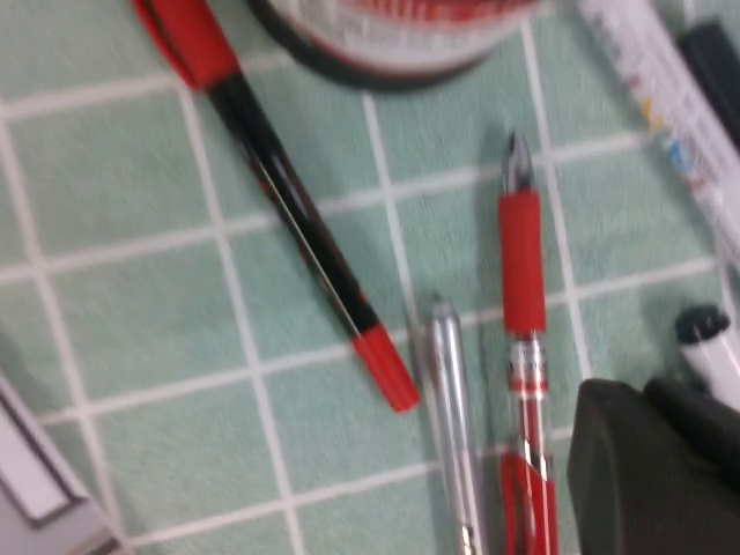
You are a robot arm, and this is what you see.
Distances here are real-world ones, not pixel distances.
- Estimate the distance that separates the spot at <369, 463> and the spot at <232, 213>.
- 0.085 m
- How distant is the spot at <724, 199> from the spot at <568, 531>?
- 0.114 m
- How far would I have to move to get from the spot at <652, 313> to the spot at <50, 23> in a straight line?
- 0.194 m
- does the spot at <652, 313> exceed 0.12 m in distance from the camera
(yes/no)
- Yes
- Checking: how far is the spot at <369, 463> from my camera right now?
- 0.213 m
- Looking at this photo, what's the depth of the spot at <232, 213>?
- 0.199 m
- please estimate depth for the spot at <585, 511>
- 0.109 m
